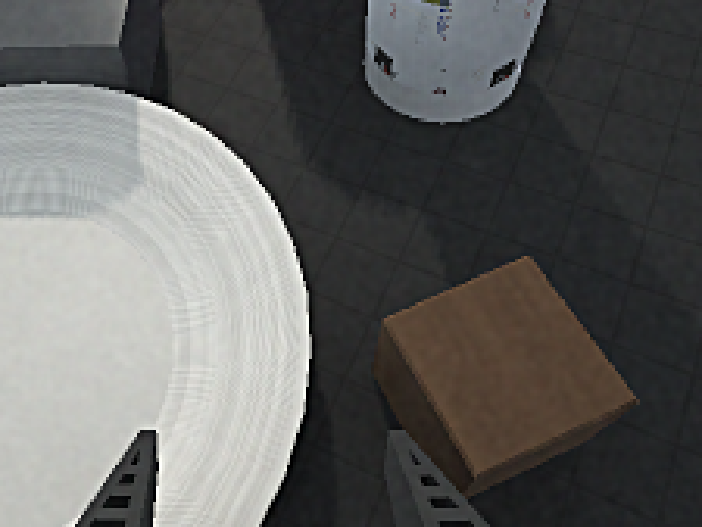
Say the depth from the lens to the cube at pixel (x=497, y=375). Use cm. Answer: 17.2 centimeters
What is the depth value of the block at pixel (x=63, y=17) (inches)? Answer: 8.9 inches
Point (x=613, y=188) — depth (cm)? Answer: 24.9 centimeters
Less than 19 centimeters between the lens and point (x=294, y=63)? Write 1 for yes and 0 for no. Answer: 0
